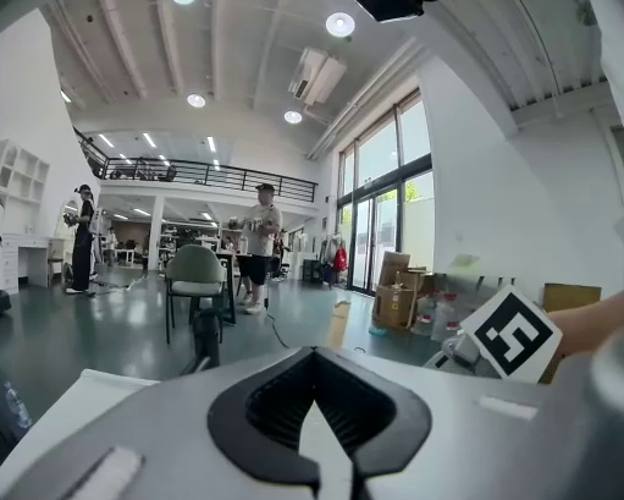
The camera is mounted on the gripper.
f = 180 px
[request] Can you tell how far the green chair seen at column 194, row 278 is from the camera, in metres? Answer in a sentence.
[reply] Looking through the camera, the green chair seen at column 194, row 278 is about 1.22 m away.
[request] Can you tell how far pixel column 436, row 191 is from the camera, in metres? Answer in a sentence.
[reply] Looking through the camera, pixel column 436, row 191 is about 2.45 m away.
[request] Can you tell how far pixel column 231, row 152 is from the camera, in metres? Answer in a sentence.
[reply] Looking through the camera, pixel column 231, row 152 is about 6.48 m away.
